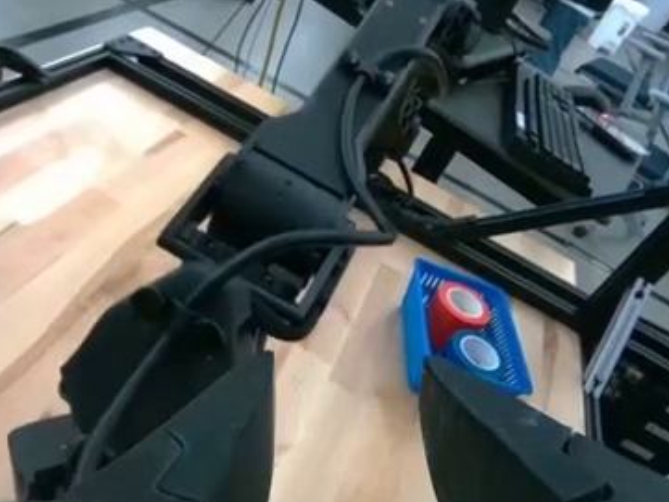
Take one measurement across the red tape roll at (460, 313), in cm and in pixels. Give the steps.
Actual size ≈ 5.4 cm
Opposite edges: (439, 288), (461, 329)
Size in the image = √((461 − 439)² + (329 − 288)²) = 47 px
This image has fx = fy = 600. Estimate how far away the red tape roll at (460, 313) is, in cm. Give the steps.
Depth = focal length × actual size / size in the image = 600 × 5.4 / 47 = 68.9 cm
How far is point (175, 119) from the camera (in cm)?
83.6
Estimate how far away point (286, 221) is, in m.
0.29
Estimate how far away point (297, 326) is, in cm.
27.8
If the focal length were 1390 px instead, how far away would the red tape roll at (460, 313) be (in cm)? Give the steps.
Depth = focal length × actual size / size in the image = 1390 × 5.4 / 47 = 159.7 cm
